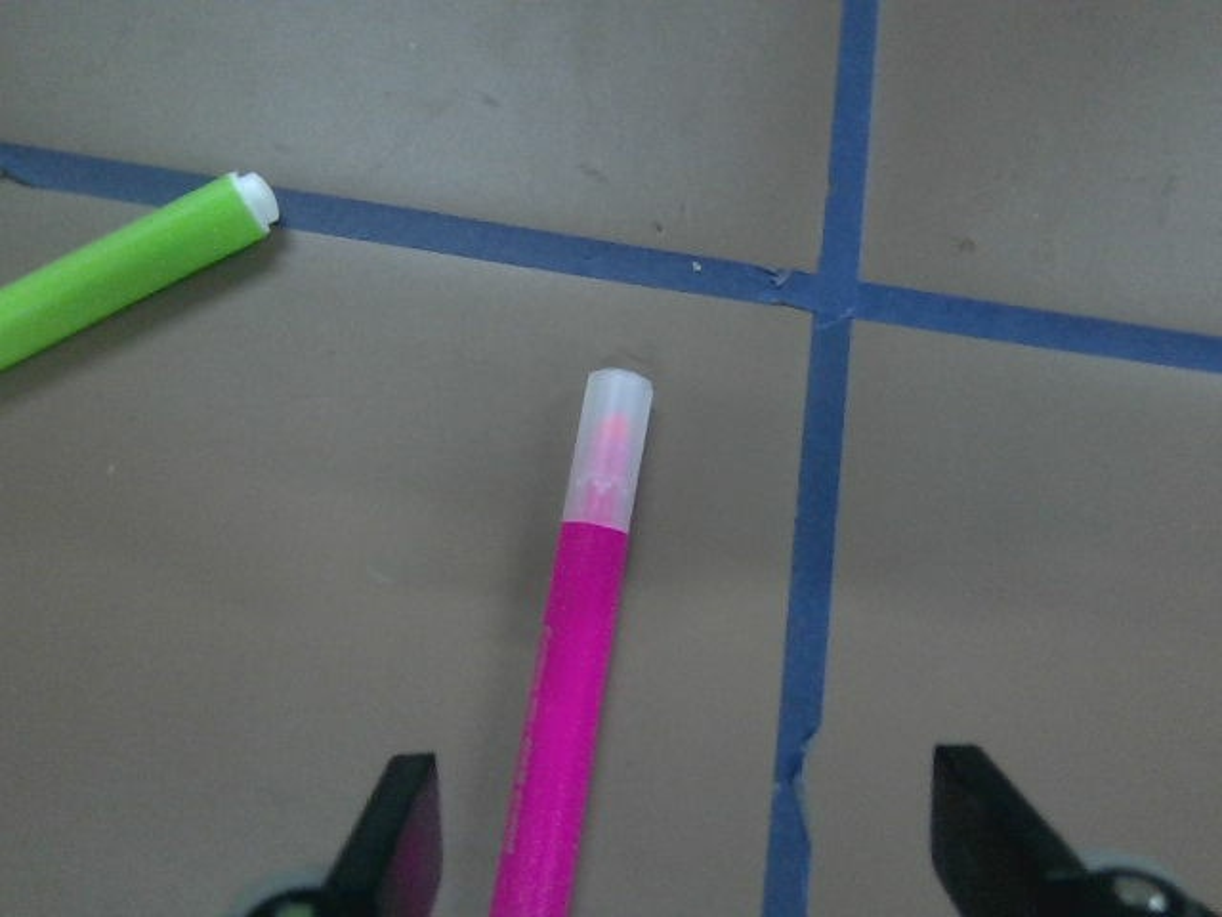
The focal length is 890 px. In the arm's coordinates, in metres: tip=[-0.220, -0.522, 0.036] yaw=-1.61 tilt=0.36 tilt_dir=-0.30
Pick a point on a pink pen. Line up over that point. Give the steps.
Pink pen: at (537, 870)
Where the gripper would land: (653, 758)
Error right in the image ≈ -0.025 m
Error up in the image ≈ -0.021 m
Image right, in the arm's axes = (cos(yaw), sin(yaw)) = (cos(-1.61), sin(-1.61)) = (-0.039, -0.999)
Image up, in the arm's axes = (-sin(yaw), cos(yaw)) = (0.999, -0.039)
Move = error right * image right + error up * image up = -0.025 * (-0.039, -0.999) + (-0.021) * (0.999, -0.039) = (-0.020, 0.026) m
New position = tip + move = (-0.220, -0.522) + (-0.020, 0.026) = (-0.240, -0.496) m
Length of the move = sqrt((-0.020)^2 + 0.026^2) = 0.033 m
Lined up already (within 0.02 m)? 0.033 >= 0.02, so no
